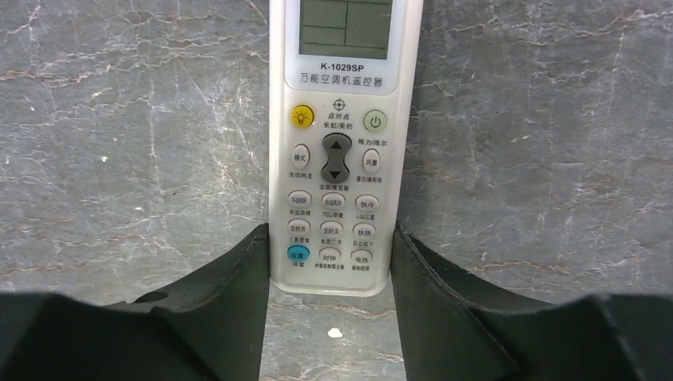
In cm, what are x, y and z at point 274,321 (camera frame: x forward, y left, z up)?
(17.4, 3.1, -6.7)

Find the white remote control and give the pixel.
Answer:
(341, 143)

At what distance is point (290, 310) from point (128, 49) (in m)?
0.136

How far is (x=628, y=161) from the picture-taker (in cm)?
14.2

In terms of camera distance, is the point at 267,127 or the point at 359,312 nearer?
the point at 267,127

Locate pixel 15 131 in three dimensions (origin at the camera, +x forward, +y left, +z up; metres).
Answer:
(0.148, 0.139, 0.026)

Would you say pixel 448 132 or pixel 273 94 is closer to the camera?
pixel 273 94

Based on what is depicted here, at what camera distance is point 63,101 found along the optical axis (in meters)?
0.143

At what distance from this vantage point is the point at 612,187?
0.145 m

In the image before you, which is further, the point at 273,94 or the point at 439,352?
the point at 273,94

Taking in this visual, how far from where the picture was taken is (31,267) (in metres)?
0.169

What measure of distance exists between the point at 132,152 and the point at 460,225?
0.487 ft

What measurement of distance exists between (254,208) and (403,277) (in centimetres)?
7.4

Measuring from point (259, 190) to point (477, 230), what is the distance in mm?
99

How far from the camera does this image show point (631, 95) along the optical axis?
0.134m

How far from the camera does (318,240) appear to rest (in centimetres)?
13.1

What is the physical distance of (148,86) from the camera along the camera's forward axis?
140 millimetres

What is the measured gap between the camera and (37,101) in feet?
0.470
